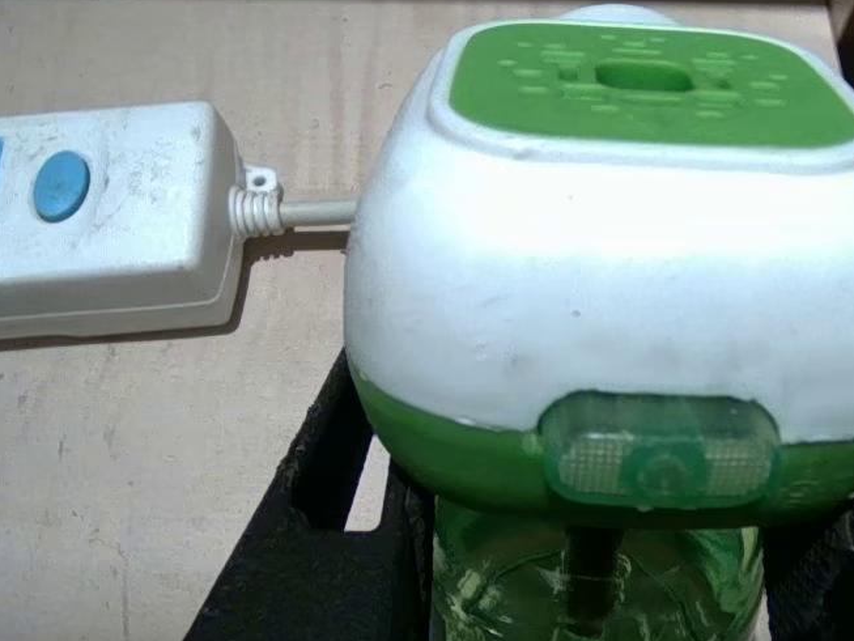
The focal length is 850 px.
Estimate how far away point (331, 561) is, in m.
0.072
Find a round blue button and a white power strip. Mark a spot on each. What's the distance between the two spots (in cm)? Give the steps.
Round blue button: at (62, 179), depth ≈ 20.7 cm
White power strip: at (32, 225), depth ≈ 20.3 cm
Gap in the image plane ≈ 1.3 cm
Depth gap = 20.7 − 20.3 = 0.4 cm
Total distance = √(gap in the image plane² + depth gap²) = √(1.3² + 0.4²) = 1.4 cm
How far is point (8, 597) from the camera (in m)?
0.185
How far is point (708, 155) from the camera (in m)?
0.064
